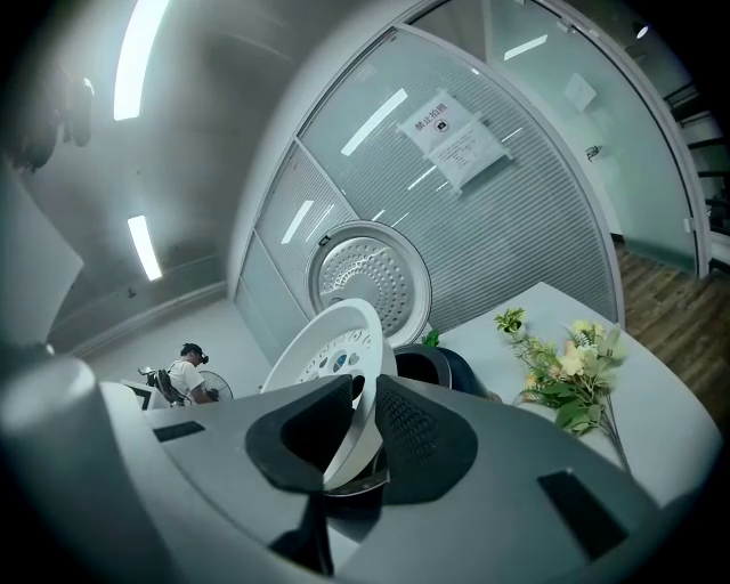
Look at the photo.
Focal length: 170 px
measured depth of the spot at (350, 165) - 36.6 inches
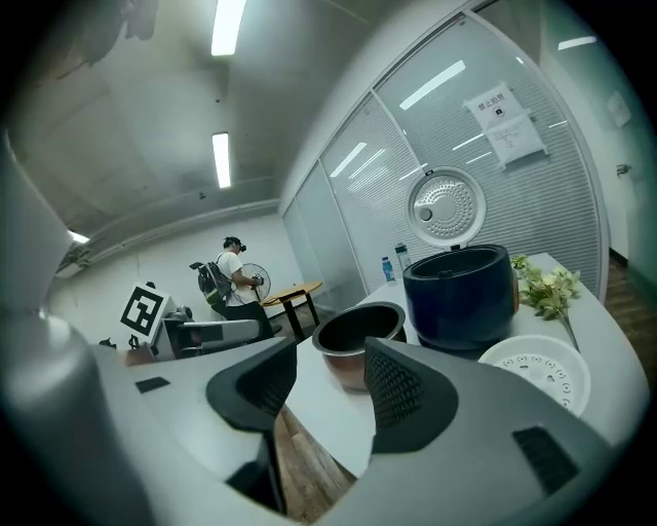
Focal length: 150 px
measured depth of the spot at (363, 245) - 69.7 inches
